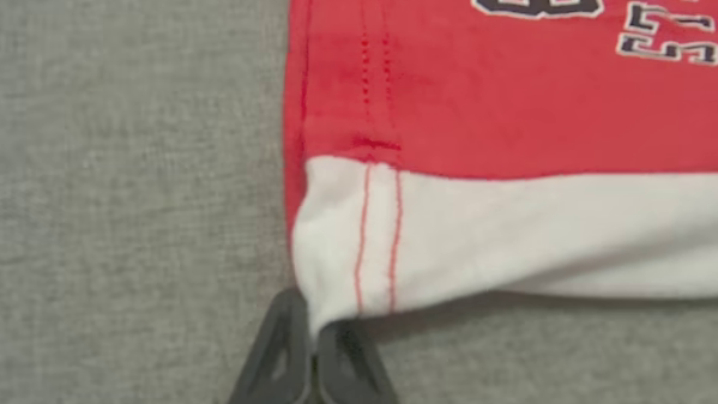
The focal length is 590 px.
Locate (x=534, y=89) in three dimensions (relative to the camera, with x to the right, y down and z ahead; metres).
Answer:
(0.037, -0.024, 0.134)

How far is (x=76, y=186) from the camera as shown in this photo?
0.111 m

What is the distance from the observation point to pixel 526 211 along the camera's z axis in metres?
0.113

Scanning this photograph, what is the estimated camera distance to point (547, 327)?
0.344 feet

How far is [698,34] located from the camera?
15.1 centimetres

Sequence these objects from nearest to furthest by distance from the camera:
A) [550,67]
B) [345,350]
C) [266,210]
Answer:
[345,350] < [266,210] < [550,67]

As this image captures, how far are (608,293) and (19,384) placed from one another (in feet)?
0.339

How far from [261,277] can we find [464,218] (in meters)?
0.038

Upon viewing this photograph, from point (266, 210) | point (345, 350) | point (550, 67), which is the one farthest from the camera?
point (550, 67)

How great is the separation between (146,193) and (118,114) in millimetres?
24

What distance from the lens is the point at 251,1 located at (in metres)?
0.154

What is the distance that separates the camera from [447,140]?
0.401 feet

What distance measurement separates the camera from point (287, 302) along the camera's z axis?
0.096 m

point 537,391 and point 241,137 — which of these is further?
point 241,137

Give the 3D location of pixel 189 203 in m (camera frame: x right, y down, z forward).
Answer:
(-0.033, 0.000, 0.112)

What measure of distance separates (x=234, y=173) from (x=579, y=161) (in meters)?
0.068

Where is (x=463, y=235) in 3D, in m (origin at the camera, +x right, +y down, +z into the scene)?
(0.019, 0.006, 0.109)

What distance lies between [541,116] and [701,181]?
0.107ft

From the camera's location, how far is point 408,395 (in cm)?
9.4

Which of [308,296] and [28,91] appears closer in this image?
[308,296]

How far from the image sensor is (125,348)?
0.303 ft

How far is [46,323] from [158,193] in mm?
33
